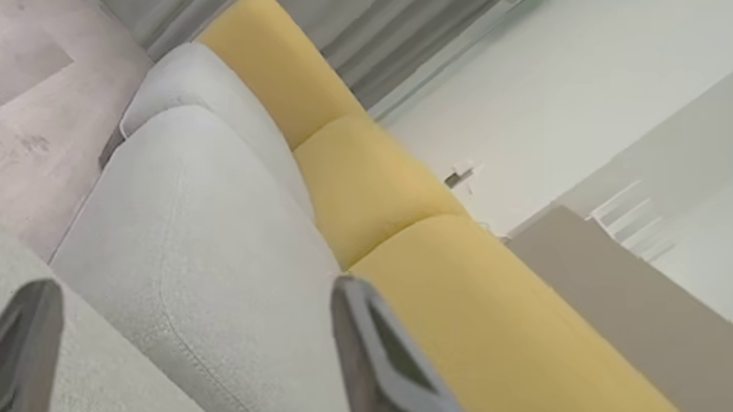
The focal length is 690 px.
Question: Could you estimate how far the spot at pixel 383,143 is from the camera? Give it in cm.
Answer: 234.4 cm

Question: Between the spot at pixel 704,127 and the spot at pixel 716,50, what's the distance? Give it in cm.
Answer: 24.8 cm

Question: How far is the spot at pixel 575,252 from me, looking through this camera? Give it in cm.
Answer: 187.1 cm

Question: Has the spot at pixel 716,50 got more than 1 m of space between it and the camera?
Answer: yes

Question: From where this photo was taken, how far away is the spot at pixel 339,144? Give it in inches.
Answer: 99.8 in

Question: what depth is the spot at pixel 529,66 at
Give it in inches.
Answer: 114.7 in

